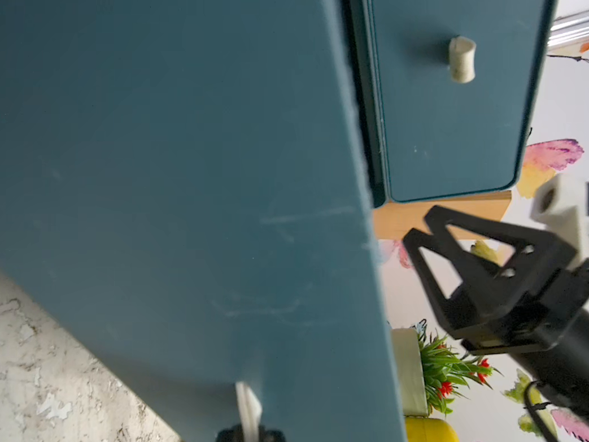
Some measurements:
closest between the point at (583, 367) and the point at (246, 379) - the point at (246, 379)
the knob located at (248, 408) z-depth - 9 centimeters
the point at (494, 21) rearward offset from the point at (268, 381) - 9 centimeters
the point at (583, 367) distance from the knob located at (248, 408) - 25 centimeters
